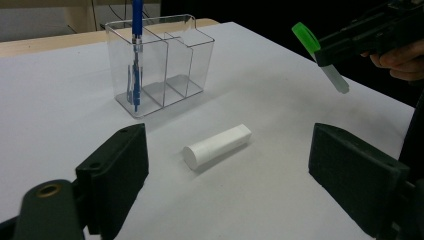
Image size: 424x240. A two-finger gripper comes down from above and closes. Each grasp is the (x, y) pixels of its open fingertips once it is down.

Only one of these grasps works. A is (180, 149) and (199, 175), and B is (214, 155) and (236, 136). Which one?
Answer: A

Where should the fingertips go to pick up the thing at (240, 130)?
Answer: [[215, 133], [238, 158]]

